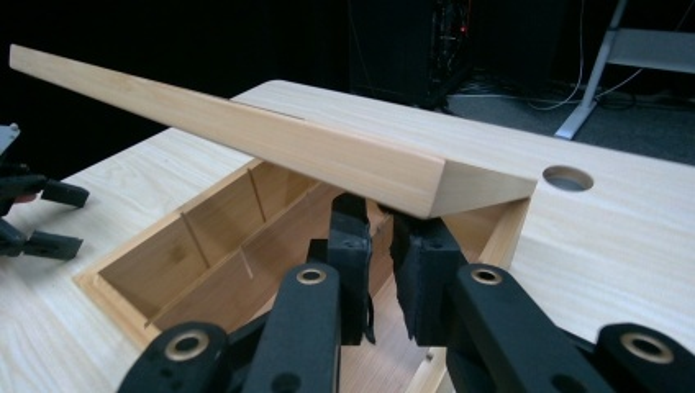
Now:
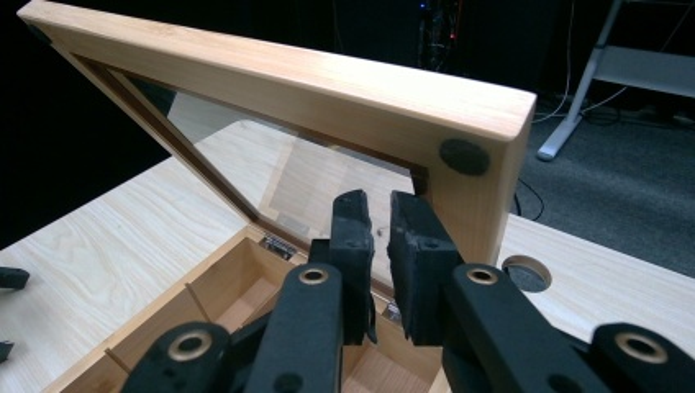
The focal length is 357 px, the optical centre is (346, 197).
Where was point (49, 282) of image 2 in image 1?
[106, 202]
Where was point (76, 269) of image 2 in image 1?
[130, 192]
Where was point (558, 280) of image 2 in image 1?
[600, 182]
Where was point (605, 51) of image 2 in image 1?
[618, 34]
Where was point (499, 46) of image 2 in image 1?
[509, 37]
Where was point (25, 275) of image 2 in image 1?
[85, 194]
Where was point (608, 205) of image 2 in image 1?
hidden
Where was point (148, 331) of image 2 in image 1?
[215, 206]
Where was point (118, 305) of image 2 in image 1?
hidden
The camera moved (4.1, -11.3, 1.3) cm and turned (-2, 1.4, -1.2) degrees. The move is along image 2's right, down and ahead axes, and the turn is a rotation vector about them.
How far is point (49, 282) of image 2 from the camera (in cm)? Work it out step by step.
Same point in image 1: (106, 202)
Lens distortion: small
Corrected for the turn = (106, 202) rotated by (2, -1.4, 1.2) degrees = (93, 184)
Shift in y = 184 - 282 = -98 px
Pixels from centre = 184 - 197 = -13 px
Depth = (focal length * move down - pixels from centre * move ahead) / shift = (357 * (-11.3) - (-13) * 1.3) / (-98) = (-4034.1 - (-16.9)) / (-98) = -4017.2 / (-98) = 41.0 cm
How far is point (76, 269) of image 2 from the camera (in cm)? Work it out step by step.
Same point in image 1: (130, 192)
Lens distortion: small
Corrected for the turn = (130, 192) rotated by (2, -1.4, 1.2) degrees = (118, 175)
Shift in y = 175 - 269 = -94 px
Pixels from centre = 175 - 197 = -22 px
Depth = (focal length * move down - pixels from centre * move ahead) / shift = (357 * (-11.3) - (-22) * 1.3) / (-94) = (-4034.1 - (-28.6)) / (-94) = -4005.5 / (-94) = 42.6 cm
